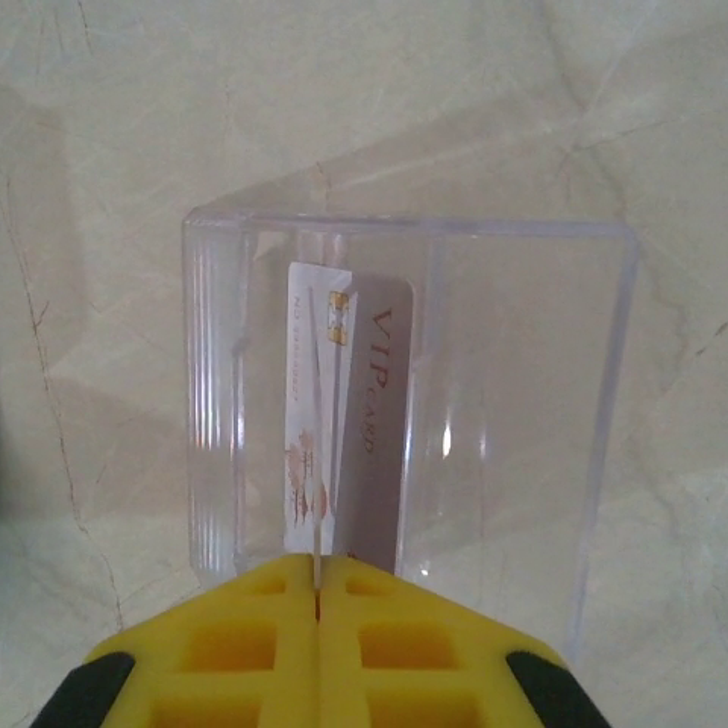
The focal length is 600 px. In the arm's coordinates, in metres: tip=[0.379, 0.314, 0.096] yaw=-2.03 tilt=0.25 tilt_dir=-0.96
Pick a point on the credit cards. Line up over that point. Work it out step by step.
Credit cards: pixel (346, 410)
Where the gripper would land: (282, 426)
Offset right in the image ≈ 0.009 m
Offset up in the image ≈ 0.023 m
Image right, in the arm's axes = (cos(yaw), sin(yaw)) = (cos(-2.03), sin(-2.03)) = (-0.443, -0.896)
Image up, in the arm's axes = (-sin(yaw), cos(yaw)) = (0.896, -0.443)
Move = offset right × image right + offset up × image up = 0.009 × (-0.443, -0.896) + 0.023 × (0.896, -0.443) = (0.017, -0.018) m
Target = tip + move = (0.379, 0.314) + (0.017, -0.018) = (0.396, 0.296) m
Distance to move = √(0.017² + (-0.018)²) = 0.025 m
Lined up before the move (within 0.02 m)? 0.025 ≥ 0.02, so no
